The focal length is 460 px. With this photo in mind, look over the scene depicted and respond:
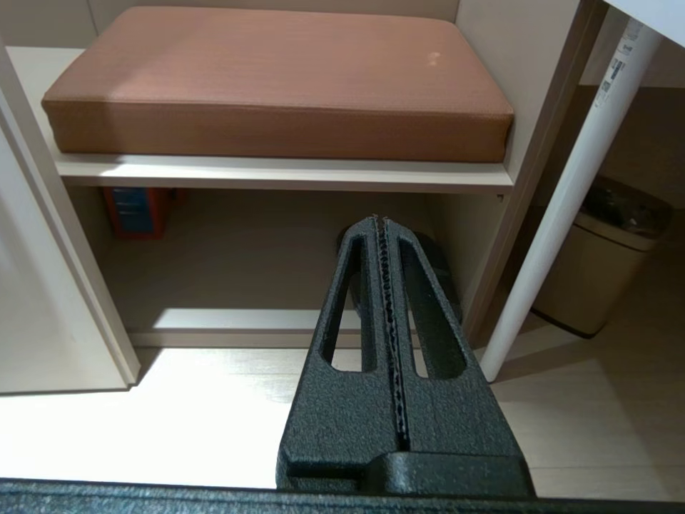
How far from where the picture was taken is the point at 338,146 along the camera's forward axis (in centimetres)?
69.7

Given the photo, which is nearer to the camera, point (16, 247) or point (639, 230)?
point (16, 247)

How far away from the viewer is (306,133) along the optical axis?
0.681 metres

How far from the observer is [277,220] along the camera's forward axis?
1.133 m

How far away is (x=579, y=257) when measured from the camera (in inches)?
36.00

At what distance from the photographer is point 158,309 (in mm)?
930

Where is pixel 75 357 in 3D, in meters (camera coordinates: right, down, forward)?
(-0.463, 0.174, 0.781)

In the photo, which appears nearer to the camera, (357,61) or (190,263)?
(357,61)

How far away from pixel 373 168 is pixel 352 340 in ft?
1.282

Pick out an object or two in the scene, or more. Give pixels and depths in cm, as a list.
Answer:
- bin (603, 264): 88.9 cm

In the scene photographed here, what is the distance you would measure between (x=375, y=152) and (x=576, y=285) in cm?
54.3

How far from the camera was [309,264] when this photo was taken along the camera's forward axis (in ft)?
3.413

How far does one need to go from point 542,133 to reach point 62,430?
0.924 meters

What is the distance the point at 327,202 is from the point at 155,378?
0.586 metres

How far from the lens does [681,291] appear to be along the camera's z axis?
1.127 m

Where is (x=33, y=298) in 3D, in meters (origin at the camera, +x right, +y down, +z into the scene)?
(-0.469, 0.062, 0.681)

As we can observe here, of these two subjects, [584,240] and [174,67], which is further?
[584,240]

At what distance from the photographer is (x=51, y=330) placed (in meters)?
0.729
